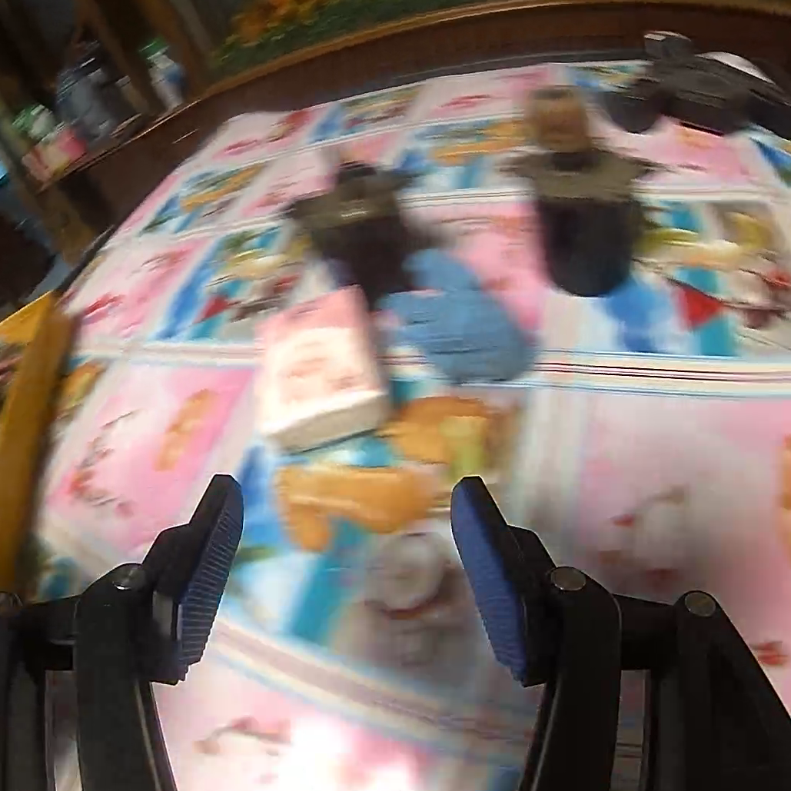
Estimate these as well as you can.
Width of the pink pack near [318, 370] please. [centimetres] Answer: Around 5.9 centimetres, I'd say.
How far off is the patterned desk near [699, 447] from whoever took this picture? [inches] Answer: Approximately 5.6 inches.
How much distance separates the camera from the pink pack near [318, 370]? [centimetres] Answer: The camera is 20.3 centimetres from the pink pack near [318, 370].
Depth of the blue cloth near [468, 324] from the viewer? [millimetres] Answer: It's roughly 177 millimetres from the lens.
